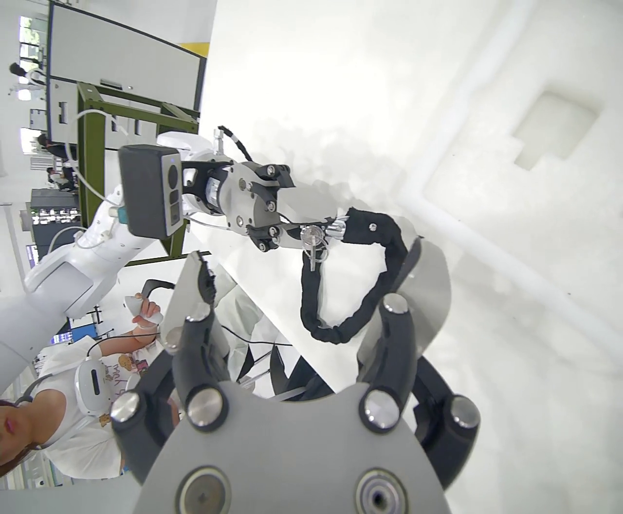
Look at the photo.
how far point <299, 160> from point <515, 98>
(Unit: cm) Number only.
25.1
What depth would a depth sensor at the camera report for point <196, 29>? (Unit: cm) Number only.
160.6
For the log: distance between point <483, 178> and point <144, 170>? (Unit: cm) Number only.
25.4
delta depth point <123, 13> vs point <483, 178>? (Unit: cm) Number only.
250.5
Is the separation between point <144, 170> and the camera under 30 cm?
Yes
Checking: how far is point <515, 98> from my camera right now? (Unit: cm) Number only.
15.3
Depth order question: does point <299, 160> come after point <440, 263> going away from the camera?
Yes
